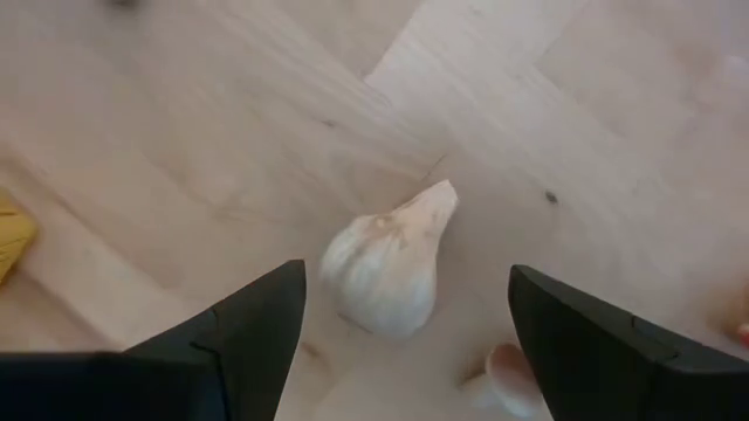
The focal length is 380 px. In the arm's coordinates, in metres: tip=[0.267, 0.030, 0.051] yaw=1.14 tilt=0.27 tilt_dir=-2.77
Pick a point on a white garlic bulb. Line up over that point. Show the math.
White garlic bulb: pixel (385, 263)
Spot straight below the gripper: (421, 246)
Gap right in the image ≈ -0.012 m
Gap up in the image ≈ -0.005 m
Image right, in the arm's axes = (cos(yaw), sin(yaw)) = (cos(1.14), sin(1.14)) = (0.418, 0.909)
Image up, in the arm's axes = (-sin(yaw), cos(yaw)) = (-0.909, 0.418)
Move = gap right * image right + gap up * image up = -0.012 * (0.418, 0.909) + (-0.005) * (-0.909, 0.418) = (0.000, -0.013) m
Target = tip + move = (0.267, 0.030) + (0.000, -0.013) = (0.267, 0.017) m
Length of the move = sqrt(0.000^2 + (-0.013)^2) = 0.013 m
Already lined up (within 0.02 m)? 0.013 < 0.02, so yes
